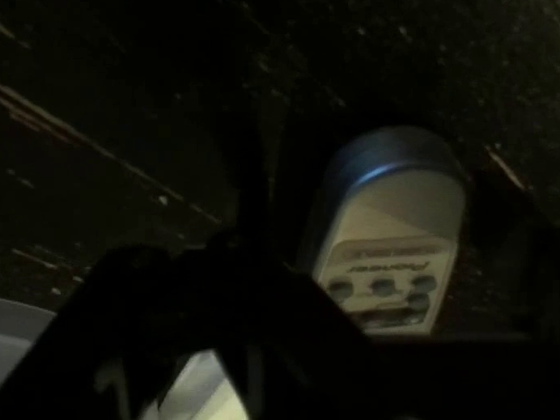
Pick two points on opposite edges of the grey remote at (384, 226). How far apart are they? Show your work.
Real size ~ 4.1 cm
Opposite edges: (313, 204), (458, 250)
Size in the image = sqrt((458 - 313)**2 + (250 - 204)**2) = 152 px
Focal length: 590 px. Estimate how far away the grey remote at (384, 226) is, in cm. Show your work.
Depth = focal length * real size / size in the image = 590 * 4.1 / 152 = 15.9 cm
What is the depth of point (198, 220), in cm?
17.3
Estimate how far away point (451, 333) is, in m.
0.232
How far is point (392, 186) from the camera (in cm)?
14.1
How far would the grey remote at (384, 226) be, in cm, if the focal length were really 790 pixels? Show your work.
Depth = focal length * real size / size in the image = 790 * 4.1 / 152 = 21.3 cm
